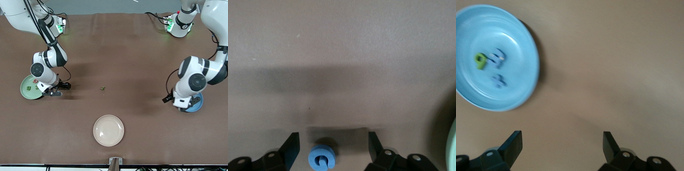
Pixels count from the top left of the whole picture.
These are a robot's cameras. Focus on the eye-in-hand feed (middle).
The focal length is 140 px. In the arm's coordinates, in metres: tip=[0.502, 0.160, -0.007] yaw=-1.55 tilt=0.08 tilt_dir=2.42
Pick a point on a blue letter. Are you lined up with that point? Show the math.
Blue letter: at (321, 158)
Where the gripper would land: (333, 136)
Gap right in the image ≈ -0.015 m
Gap up in the image ≈ -0.025 m
Image right, in the arm's axes = (cos(yaw), sin(yaw)) = (cos(-1.55), sin(-1.55)) = (0.021, -1.000)
Image up, in the arm's axes = (-sin(yaw), cos(yaw)) = (1.000, 0.021)
Move = gap right * image right + gap up * image up = -0.015 * (0.021, -1.000) + (-0.025) * (1.000, 0.021) = (-0.025, 0.014) m
Target = tip + move = (0.502, 0.160) + (-0.025, 0.014) = (0.477, 0.174) m
Distance to move = sqrt((-0.025)^2 + 0.014^2) = 0.029 m
Lined up (within 0.02 m)? 0.029 >= 0.02, so no
